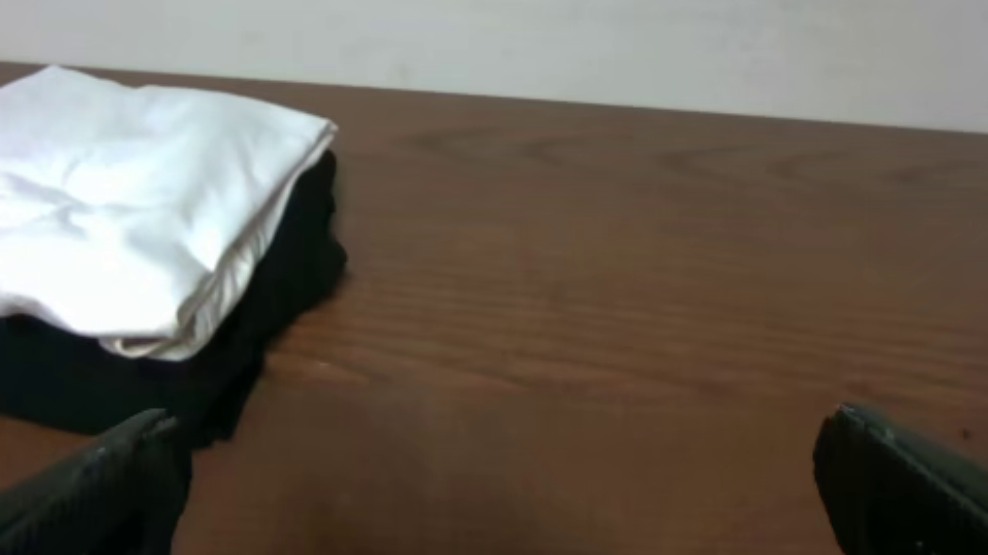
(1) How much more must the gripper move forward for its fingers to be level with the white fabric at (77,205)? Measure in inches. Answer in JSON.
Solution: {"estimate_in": 6.9}
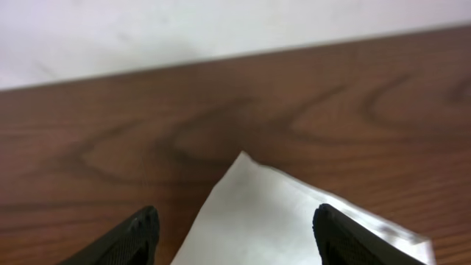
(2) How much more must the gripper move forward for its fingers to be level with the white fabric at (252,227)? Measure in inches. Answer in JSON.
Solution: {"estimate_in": 2.5}
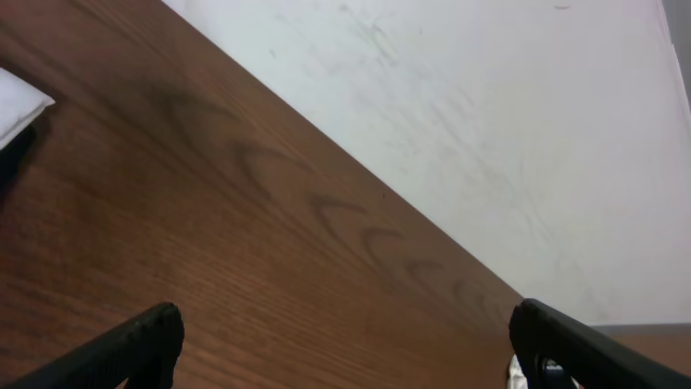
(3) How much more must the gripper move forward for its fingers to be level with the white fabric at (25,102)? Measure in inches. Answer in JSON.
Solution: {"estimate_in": 5.3}
